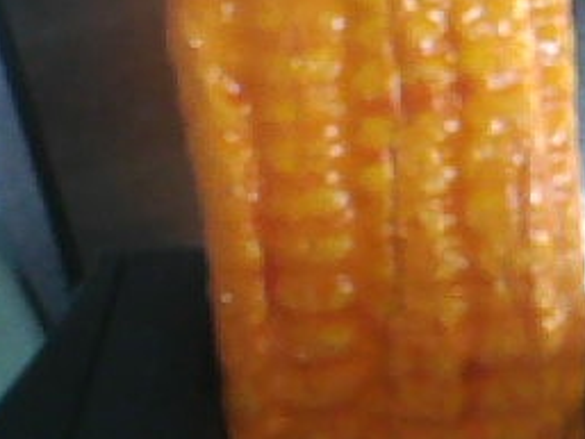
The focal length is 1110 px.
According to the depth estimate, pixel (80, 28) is 5.6 inches from the camera.
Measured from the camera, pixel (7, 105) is 5.7 inches away.
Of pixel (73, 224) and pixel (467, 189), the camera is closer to pixel (467, 189).
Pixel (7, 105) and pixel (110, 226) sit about 0.8 inches from each other.
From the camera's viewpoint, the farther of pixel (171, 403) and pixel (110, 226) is pixel (110, 226).
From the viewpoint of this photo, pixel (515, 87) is 3.5 inches away.
